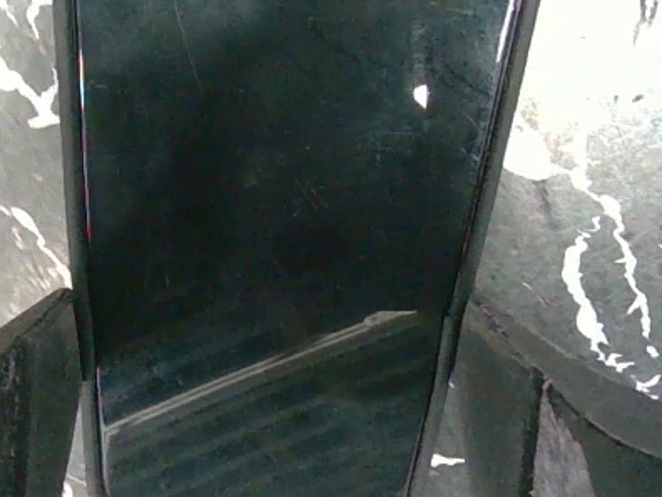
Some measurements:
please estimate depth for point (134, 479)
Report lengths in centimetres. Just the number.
15.4

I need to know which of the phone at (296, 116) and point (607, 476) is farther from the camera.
phone at (296, 116)

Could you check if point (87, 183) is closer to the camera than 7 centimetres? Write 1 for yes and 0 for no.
0

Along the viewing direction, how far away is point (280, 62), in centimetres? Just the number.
11.7

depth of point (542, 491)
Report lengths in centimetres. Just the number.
9.7

